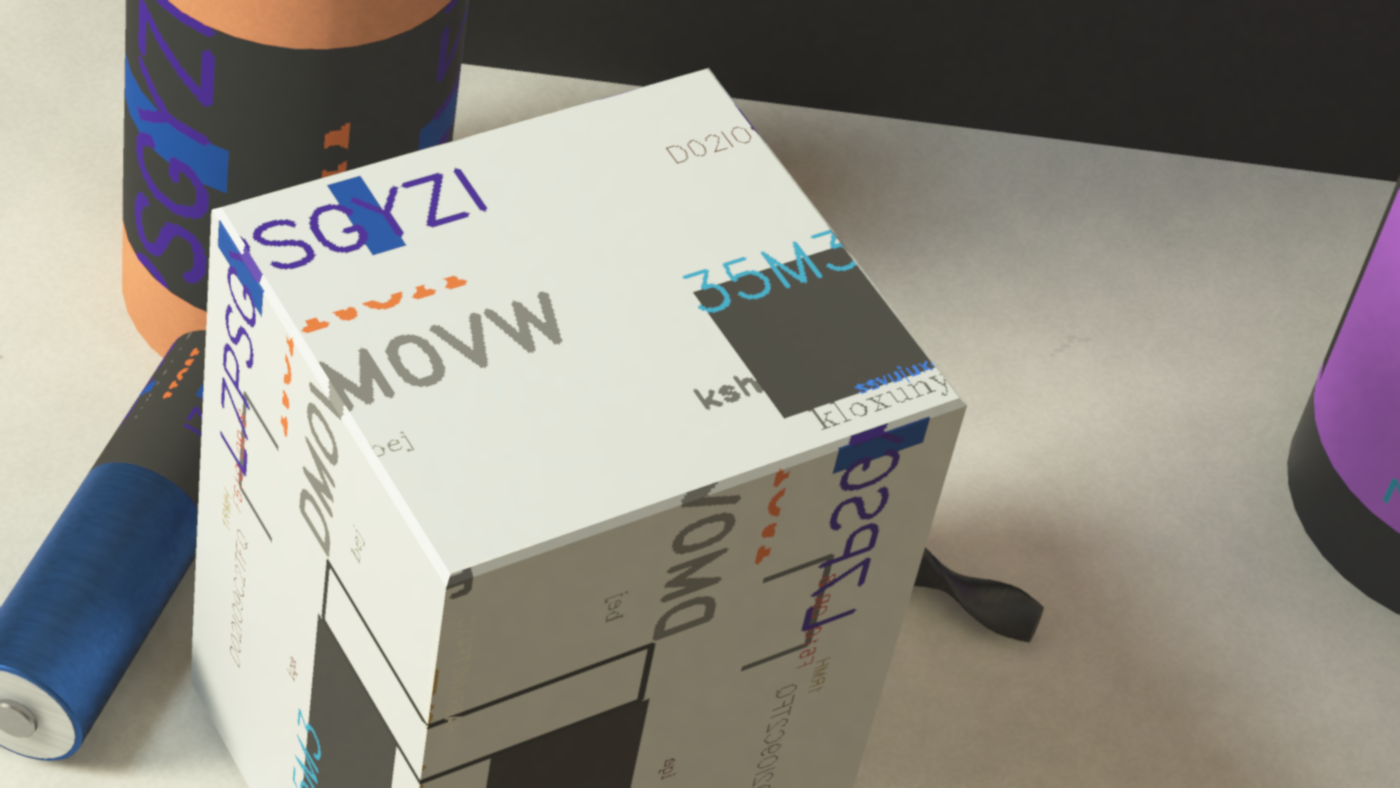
am i right that the battery at (x=105, y=566) is further from camera than the box at (x=557, y=465)
(Y/N)
Y
am i right that pixel (x=611, y=260) is further from camera than pixel (x=50, y=304)
(Y/N)
N
am i right that pixel (x=461, y=668) is further from camera than pixel (x=199, y=555)
(Y/N)
N
how about pixel (x=397, y=740), is it farther than 26 cm from the camera
(Y/N)
Y
What's the distance to pixel (x=522, y=169) from the camera position? Reply in plain English.
In this image, the depth of pixel (x=522, y=169) is roughly 39.1 cm.
How far away does pixel (x=243, y=520) sit from the point where this was shot? Reply in plain English.
In camera coordinates, pixel (x=243, y=520) has a depth of 40.5 cm.
